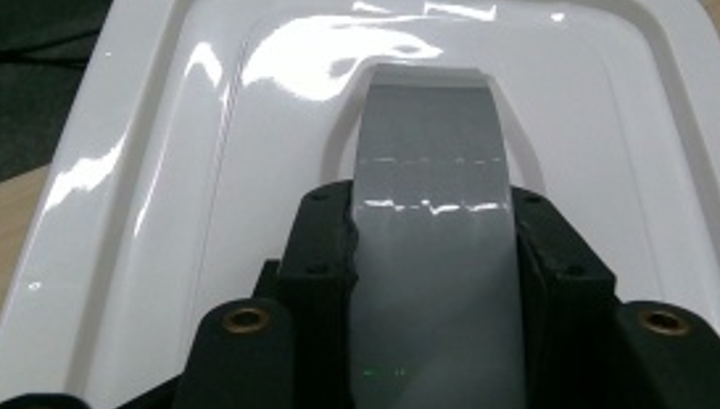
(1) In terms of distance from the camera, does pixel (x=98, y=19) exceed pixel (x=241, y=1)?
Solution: yes
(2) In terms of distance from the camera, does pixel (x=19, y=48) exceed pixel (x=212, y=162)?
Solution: yes
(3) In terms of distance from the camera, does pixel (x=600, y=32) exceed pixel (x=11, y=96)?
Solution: no
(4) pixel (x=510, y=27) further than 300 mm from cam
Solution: no
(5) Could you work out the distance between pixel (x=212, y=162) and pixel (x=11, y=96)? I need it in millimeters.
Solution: about 1559 mm
